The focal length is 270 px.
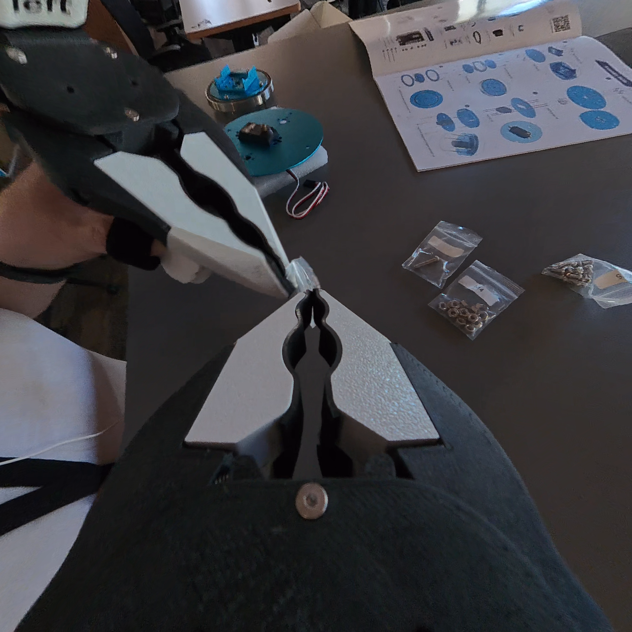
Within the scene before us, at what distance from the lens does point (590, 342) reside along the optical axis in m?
0.182

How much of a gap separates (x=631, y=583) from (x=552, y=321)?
0.466 ft

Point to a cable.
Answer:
(307, 199)

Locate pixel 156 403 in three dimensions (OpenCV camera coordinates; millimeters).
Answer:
(-120, 66, 199)

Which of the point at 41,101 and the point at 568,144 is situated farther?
the point at 568,144

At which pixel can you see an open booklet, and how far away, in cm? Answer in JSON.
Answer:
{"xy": [495, 95], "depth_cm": 32.2}

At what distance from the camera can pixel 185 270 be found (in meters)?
0.156

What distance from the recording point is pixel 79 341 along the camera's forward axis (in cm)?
144.2

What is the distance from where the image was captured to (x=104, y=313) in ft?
4.974

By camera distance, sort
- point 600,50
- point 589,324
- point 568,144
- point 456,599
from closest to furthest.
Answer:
1. point 456,599
2. point 589,324
3. point 568,144
4. point 600,50

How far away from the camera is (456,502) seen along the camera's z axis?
0.165ft

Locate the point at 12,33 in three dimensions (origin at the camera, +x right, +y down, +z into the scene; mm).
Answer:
(-129, -120, 113)

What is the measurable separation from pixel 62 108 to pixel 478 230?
28.2cm

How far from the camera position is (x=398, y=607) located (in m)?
0.039

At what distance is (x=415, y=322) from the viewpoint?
20.4cm

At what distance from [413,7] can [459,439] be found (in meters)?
0.695

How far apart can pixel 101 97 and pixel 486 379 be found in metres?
0.265

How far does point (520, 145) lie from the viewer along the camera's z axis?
279 mm
